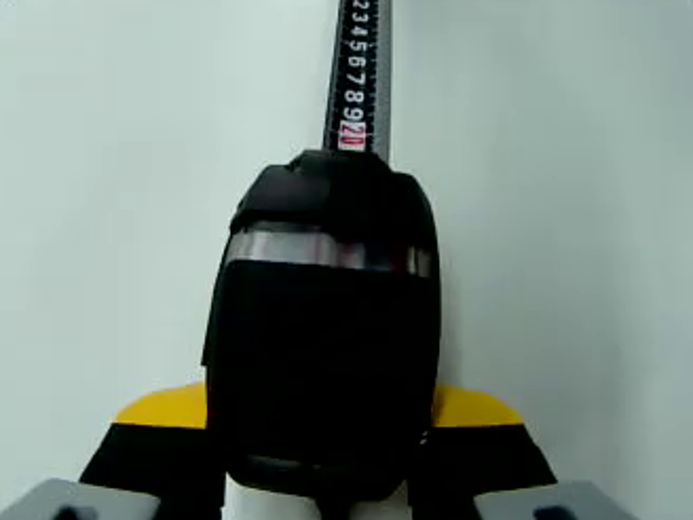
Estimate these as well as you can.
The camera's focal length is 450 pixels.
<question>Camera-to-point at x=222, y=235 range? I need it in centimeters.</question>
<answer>17 centimeters</answer>
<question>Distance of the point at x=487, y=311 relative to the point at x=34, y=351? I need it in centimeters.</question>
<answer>18 centimeters</answer>
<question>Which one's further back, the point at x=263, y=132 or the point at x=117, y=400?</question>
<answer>The point at x=263, y=132</answer>
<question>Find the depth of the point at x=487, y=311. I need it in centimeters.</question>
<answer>16 centimeters</answer>
